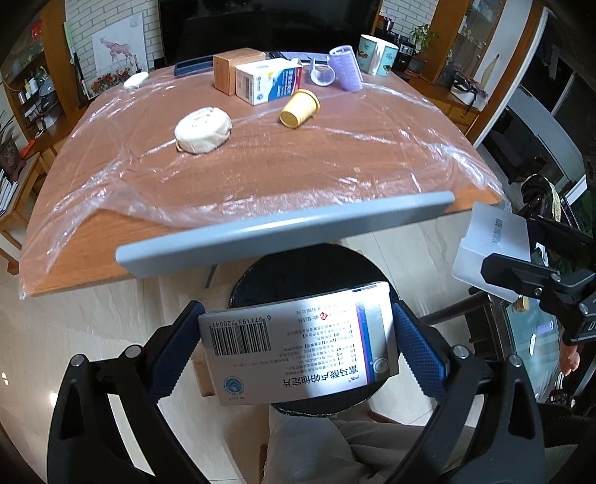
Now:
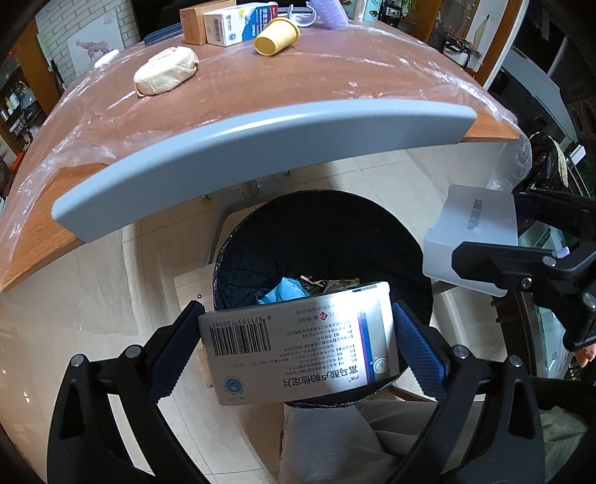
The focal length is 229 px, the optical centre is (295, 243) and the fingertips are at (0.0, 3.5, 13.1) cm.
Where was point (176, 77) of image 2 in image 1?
[214, 142]
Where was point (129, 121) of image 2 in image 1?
[172, 178]
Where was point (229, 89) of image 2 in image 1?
[259, 166]
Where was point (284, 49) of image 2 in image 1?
[304, 121]
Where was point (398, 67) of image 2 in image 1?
[398, 143]
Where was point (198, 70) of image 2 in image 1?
[231, 135]
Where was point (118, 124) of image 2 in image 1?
[161, 176]
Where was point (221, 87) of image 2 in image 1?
[251, 161]
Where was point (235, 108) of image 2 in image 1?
[265, 189]
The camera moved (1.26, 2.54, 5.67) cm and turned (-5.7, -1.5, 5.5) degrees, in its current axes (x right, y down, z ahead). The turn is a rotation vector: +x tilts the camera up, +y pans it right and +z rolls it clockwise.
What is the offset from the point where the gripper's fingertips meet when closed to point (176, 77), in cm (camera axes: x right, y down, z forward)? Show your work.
Match in image 1: (214, 142)
Lens distortion: too large to triangulate
Depth by eye ≈ 12.8 cm
Right of the camera ≈ -9.5 cm
Down from the camera ≈ -13.3 cm
Offset = (right, down, depth) - fingertips = (-9.5, -13.3, 12.8) - (0.0, 3.5, 13.1) = (-9.5, -16.8, -0.3) cm
Is that point where the fingertips would close? no
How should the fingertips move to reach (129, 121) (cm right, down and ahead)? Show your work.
Match in image 1: (172, 178)
Lens distortion: too large to triangulate
Depth by eye ≈ 12.0 cm
Right of the camera ≈ -12.5 cm
Down from the camera ≈ -9.2 cm
Offset = (right, down, depth) - fingertips = (-12.5, -9.2, 12.0) - (0.0, 3.5, 13.1) = (-12.5, -12.7, -1.1) cm
Is that point where the fingertips would close? no
